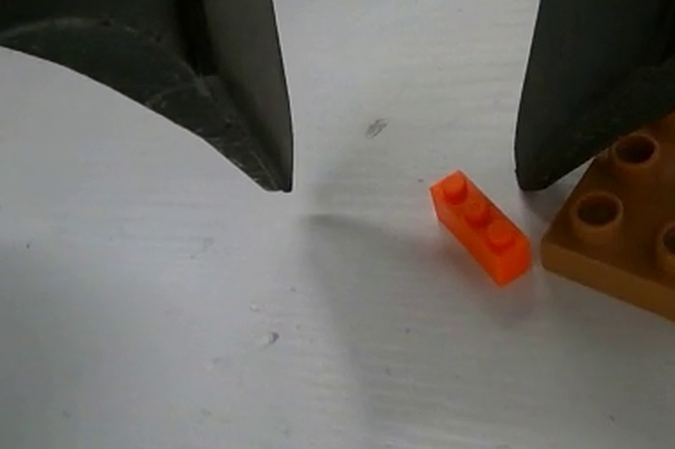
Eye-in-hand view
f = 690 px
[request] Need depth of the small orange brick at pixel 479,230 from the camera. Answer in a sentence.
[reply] The depth at the small orange brick at pixel 479,230 is 5 in.
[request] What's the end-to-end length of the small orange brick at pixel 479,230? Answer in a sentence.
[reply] Along its longest axis, the small orange brick at pixel 479,230 measures 1 in.
